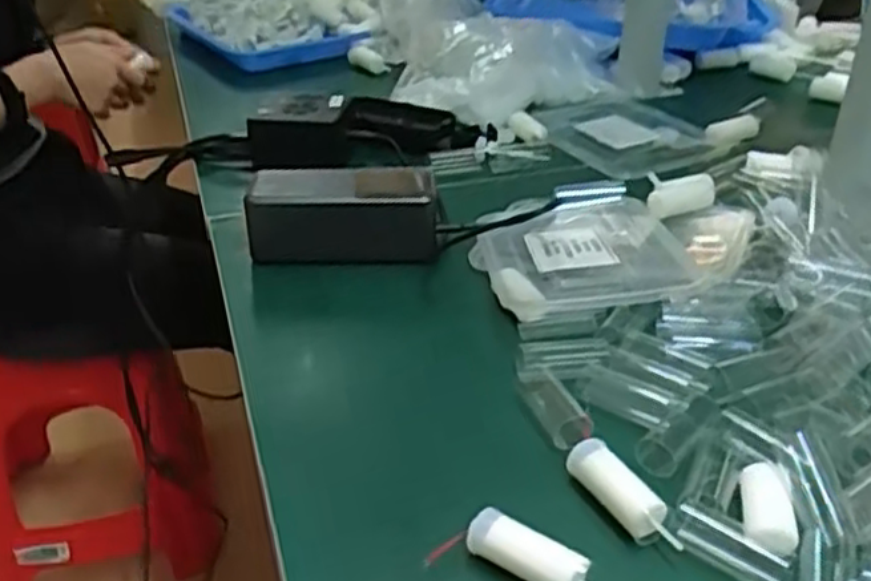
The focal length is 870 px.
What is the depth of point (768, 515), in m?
0.375
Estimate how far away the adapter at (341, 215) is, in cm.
58.4
